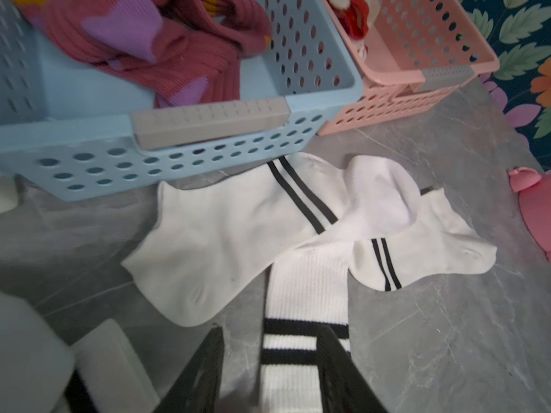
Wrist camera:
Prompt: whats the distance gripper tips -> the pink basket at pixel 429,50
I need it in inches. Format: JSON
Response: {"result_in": 14.7}

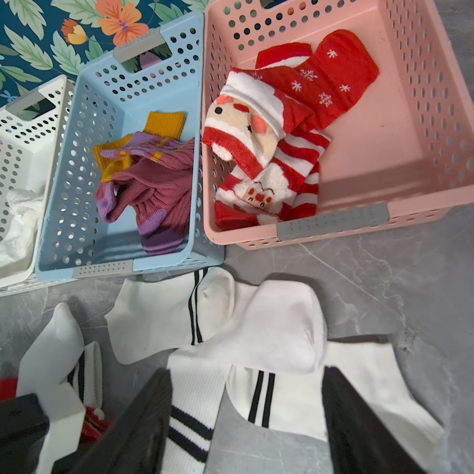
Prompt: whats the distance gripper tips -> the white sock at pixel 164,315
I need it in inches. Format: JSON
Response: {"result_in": 9.6}

